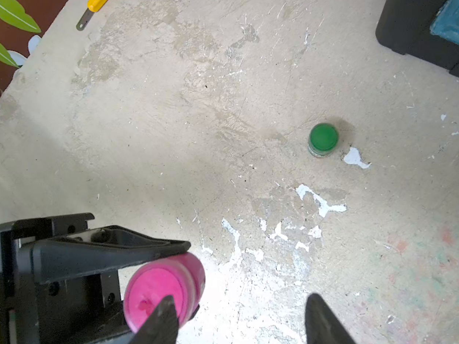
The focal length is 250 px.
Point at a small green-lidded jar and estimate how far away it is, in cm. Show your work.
Position in the image: (323, 141)
Opposite edges: (308, 140), (338, 140)
Apparent size = 338 - 308 = 30 px
Real size: about 3.3 cm
Depth = focal length * real size / apparent size = 250 * 3.3 / 30 = 27.5 cm
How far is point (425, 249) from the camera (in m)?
0.275
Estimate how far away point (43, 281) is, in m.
0.135
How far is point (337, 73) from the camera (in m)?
0.333
